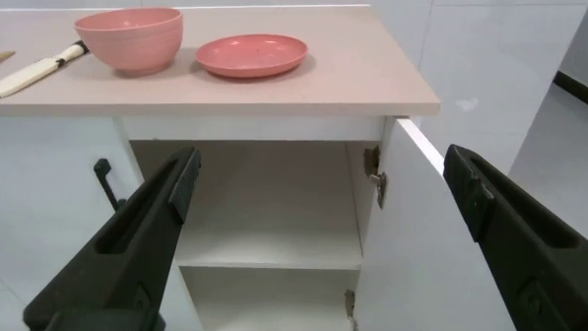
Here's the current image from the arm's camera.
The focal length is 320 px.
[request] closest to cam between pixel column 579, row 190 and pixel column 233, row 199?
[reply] Pixel column 233, row 199
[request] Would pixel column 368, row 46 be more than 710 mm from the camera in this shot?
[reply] No
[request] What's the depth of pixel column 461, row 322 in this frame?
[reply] 292 mm
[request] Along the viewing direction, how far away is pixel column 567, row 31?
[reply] 895 mm
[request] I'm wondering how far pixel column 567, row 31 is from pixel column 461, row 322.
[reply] 1015 mm
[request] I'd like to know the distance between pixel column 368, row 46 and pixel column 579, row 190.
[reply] 1302 mm
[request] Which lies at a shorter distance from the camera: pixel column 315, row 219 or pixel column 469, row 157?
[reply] Pixel column 469, row 157
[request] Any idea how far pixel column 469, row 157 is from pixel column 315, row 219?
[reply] 618 mm
